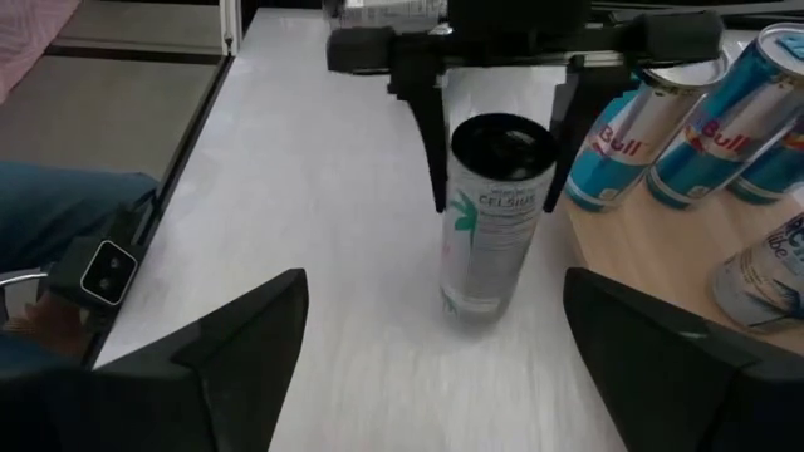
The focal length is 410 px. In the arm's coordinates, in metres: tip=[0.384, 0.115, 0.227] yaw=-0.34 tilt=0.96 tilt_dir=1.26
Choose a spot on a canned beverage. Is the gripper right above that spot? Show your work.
Canned beverage: at (744, 113)
Going straight down, the gripper lands at: (425, 429)
Error right in the picture: about 0.207 m
Error up in the picture: about 0.159 m
Picture right, in the arm's axes = (cos(yaw), sin(yaw)) = (cos(-0.34), sin(-0.34)) = (0.943, -0.333)
Picture up, in the arm's axes = (-sin(yaw), cos(yaw)) = (0.333, 0.943)
Move = error right * picture right + error up * picture up = 0.207 * (0.943, -0.333) + 0.159 * (0.333, 0.943) = (0.248, 0.081) m
Target = tip + move = (0.384, 0.115) + (0.248, 0.081) = (0.632, 0.196) m
Distance to move = sqrt(0.248^2 + 0.081^2) = 0.261 m
Lined up (within 0.02 m)? 0.261 >= 0.02, so no
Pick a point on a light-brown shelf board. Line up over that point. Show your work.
Light-brown shelf board: at (651, 245)
Going straight down, the gripper lands at: (425, 429)
Error right in the picture: about 0.182 m
Error up in the picture: about 0.124 m
Picture right, in the arm's axes = (cos(yaw), sin(yaw)) = (cos(-0.34), sin(-0.34)) = (0.943, -0.333)
Picture up, in the arm's axes = (-sin(yaw), cos(yaw)) = (0.333, 0.943)
Move = error right * picture right + error up * picture up = 0.182 * (0.943, -0.333) + 0.124 * (0.333, 0.943) = (0.213, 0.056) m
Target = tip + move = (0.384, 0.115) + (0.213, 0.056) = (0.597, 0.171) m
Distance to move = sqrt(0.213^2 + 0.056^2) = 0.220 m
Lined up before the move (within 0.02 m)? 0.220 >= 0.02, so no
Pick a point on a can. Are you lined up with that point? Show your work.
Can: at (504, 155)
Going straight down, the gripper lands at: (425, 429)
Error right in the picture: about 0.042 m
Error up in the picture: about 0.104 m
Picture right, in the arm's axes = (cos(yaw), sin(yaw)) = (cos(-0.34), sin(-0.34)) = (0.943, -0.333)
Picture up, in the arm's axes = (-sin(yaw), cos(yaw)) = (0.333, 0.943)
Move = error right * picture right + error up * picture up = 0.042 * (0.943, -0.333) + 0.104 * (0.333, 0.943) = (0.074, 0.084) m
Target = tip + move = (0.384, 0.115) + (0.074, 0.084) = (0.458, 0.199) m
Distance to move = sqrt(0.074^2 + 0.084^2) = 0.112 m
Lined up (within 0.02 m)? 0.112 >= 0.02, so no
